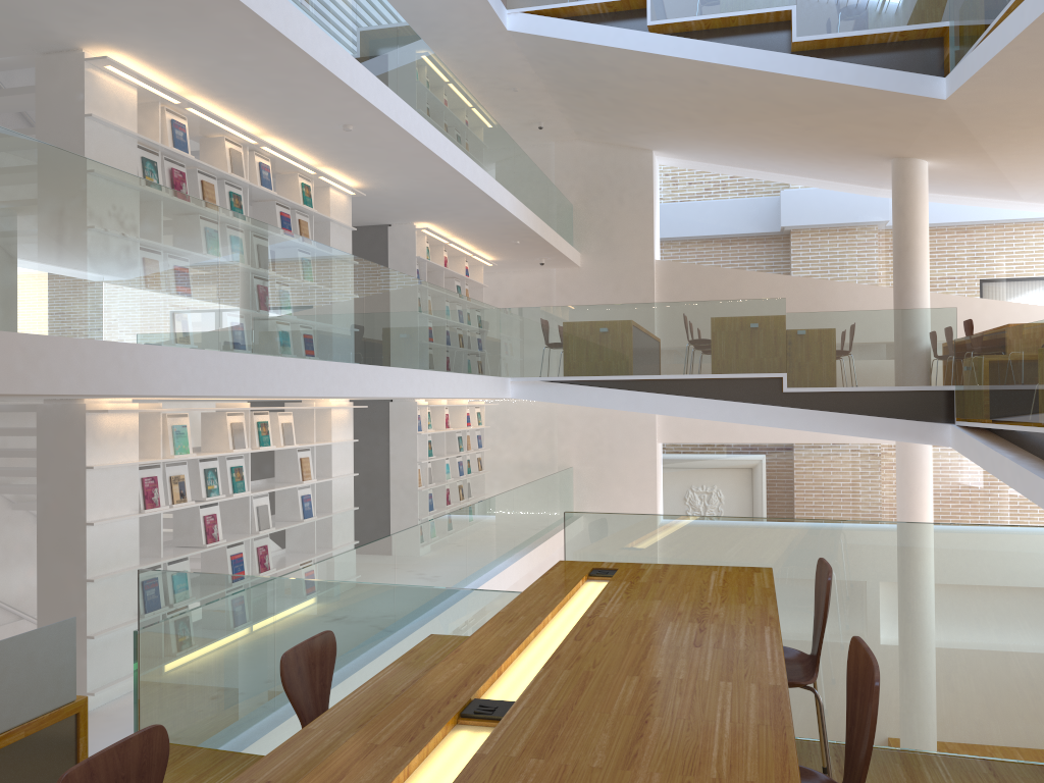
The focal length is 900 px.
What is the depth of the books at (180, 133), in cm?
617.1
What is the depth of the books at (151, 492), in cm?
583.1
